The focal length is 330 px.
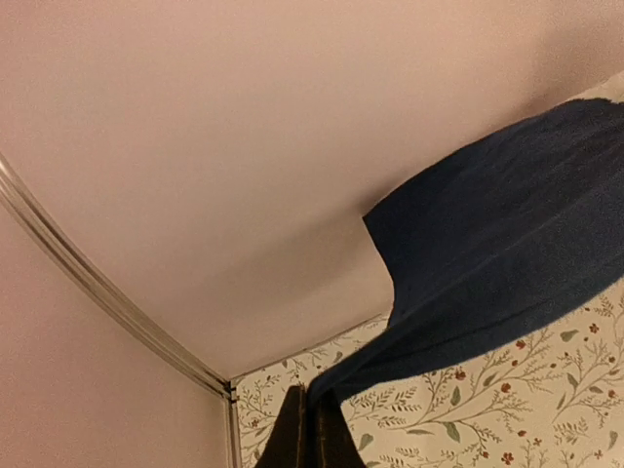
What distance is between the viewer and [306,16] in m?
0.321

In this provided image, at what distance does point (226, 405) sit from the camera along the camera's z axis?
0.598 m

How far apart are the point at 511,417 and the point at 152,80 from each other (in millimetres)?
626

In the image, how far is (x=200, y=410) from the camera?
0.539 m

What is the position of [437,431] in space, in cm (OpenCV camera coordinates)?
(18.1, 28.5, 38.6)

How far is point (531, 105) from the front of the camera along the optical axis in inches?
16.75

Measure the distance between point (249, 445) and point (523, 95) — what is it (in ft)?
2.403

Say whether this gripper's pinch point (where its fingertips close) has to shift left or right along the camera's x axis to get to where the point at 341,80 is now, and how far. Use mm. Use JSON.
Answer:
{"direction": "right", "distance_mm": 39}

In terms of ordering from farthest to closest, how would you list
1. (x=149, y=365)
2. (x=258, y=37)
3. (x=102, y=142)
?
(x=149, y=365) → (x=102, y=142) → (x=258, y=37)

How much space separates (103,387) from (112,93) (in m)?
0.388

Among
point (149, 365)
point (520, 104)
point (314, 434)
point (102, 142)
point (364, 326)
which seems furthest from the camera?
point (364, 326)

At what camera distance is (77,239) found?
407mm

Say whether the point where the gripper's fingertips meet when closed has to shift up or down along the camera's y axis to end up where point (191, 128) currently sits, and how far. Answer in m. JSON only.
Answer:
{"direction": "up", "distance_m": 0.172}

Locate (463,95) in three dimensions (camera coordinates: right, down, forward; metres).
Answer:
(0.214, -0.187, 0.402)

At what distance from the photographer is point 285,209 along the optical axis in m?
0.449

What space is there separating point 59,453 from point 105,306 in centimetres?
24.8

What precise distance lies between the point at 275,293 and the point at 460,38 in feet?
1.539

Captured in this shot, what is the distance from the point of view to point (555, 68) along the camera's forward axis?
396mm

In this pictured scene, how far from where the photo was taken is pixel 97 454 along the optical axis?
289 millimetres

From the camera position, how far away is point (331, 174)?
0.434 meters

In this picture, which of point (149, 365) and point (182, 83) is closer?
point (182, 83)

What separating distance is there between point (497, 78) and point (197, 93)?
0.409 m

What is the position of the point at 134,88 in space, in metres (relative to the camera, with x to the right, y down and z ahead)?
(-0.203, -0.164, 0.325)

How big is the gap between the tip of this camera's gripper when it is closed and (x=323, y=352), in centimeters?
51.7

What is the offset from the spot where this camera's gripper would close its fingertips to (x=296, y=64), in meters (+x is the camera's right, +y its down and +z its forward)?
(-0.014, -0.241, 0.258)

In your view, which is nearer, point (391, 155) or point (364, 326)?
point (391, 155)

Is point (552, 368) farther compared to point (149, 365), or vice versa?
point (149, 365)
